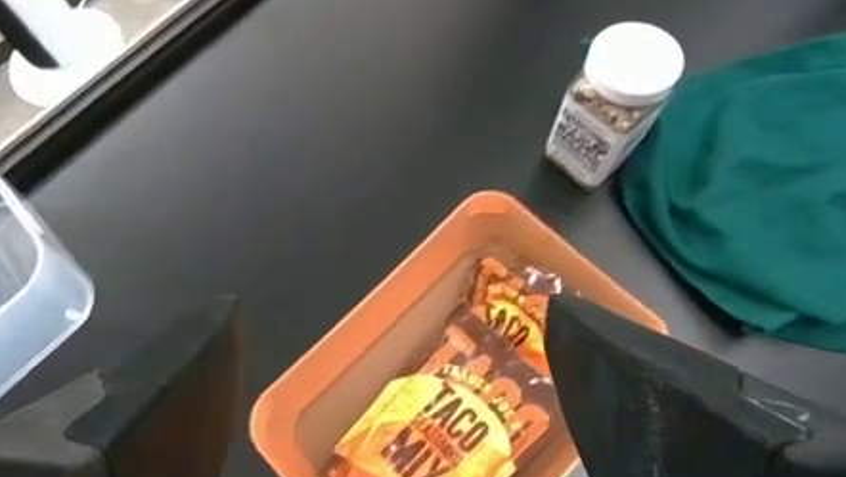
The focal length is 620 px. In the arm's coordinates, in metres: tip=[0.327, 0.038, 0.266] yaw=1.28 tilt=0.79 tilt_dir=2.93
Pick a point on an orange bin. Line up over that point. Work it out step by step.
Orange bin: at (307, 408)
Spot straight below the gripper: (399, 439)
Gap right in the image ≈ -0.051 m
Gap up in the image ≈ 0.018 m
Image right, in the arm's axes = (cos(yaw), sin(yaw)) = (cos(1.28), sin(1.28)) = (0.287, 0.958)
Image up, in the arm's axes = (-sin(yaw), cos(yaw)) = (-0.958, 0.287)
Move = gap right · image right + gap up · image up = -0.051 · (0.287, 0.958) + 0.018 · (-0.958, 0.287) = (-0.032, -0.044) m
New position = tip + move = (0.327, 0.038) + (-0.032, -0.044) = (0.295, -0.006) m
Length of the move = √((-0.032)² + (-0.044)²) = 0.054 m
Lined up before the move (within 0.02 m)? 0.054 ≥ 0.02, so no
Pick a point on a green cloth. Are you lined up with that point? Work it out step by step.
Green cloth: at (783, 177)
Spot straight below the gripper: (399, 439)
Gap right in the image ≈ 0.230 m
Gap up in the image ≈ 0.141 m
Image right, in the arm's axes = (cos(yaw), sin(yaw)) = (cos(1.28), sin(1.28)) = (0.287, 0.958)
Image up, in the arm's axes = (-sin(yaw), cos(yaw)) = (-0.958, 0.287)
Move = gap right · image right + gap up · image up = 0.230 · (0.287, 0.958) + 0.141 · (-0.958, 0.287) = (-0.069, 0.261) m
New position = tip + move = (0.327, 0.038) + (-0.069, 0.261) = (0.258, 0.299) m
Length of the move = √((-0.069)² + 0.261²) = 0.270 m
Lined up (within 0.02 m)? 0.270 ≥ 0.02, so no
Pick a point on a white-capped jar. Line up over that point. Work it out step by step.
White-capped jar: at (630, 73)
Spot straight below the gripper: (399, 439)
Gap right in the image ≈ 0.125 m
Gap up in the image ≈ 0.168 m
Image right, in the arm's axes = (cos(yaw), sin(yaw)) = (cos(1.28), sin(1.28)) = (0.287, 0.958)
Image up, in the arm's axes = (-sin(yaw), cos(yaw)) = (-0.958, 0.287)
Move = gap right · image right + gap up · image up = 0.125 · (0.287, 0.958) + 0.168 · (-0.958, 0.287) = (-0.125, 0.168) m
New position = tip + move = (0.327, 0.038) + (-0.125, 0.168) = (0.202, 0.206) m
Length of the move = √((-0.125)² + 0.168²) = 0.209 m
Lined up before the move (within 0.02 m)? 0.209 ≥ 0.02, so no
